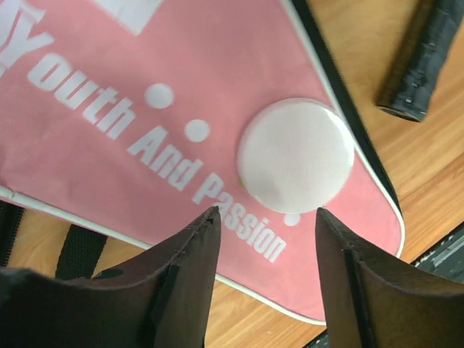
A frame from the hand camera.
- So in this shot, is the pink cover seen at (x=114, y=88) right or left of the thin white round lid?
- left
- For the pink cover seen at (x=114, y=88) to reach the thin white round lid, which vertical direction in the image does it need to move?
- down
- Would the gripper's fingertips be past the thin white round lid after a 2 in push forward?
- yep
